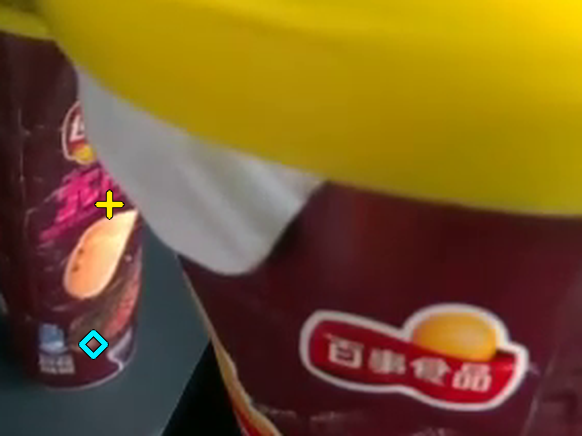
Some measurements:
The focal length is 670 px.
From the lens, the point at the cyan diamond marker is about 35.7 centimetres away.
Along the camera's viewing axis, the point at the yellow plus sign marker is 31.5 centimetres out.
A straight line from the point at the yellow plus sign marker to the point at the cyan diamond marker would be 8.5 centimetres long.
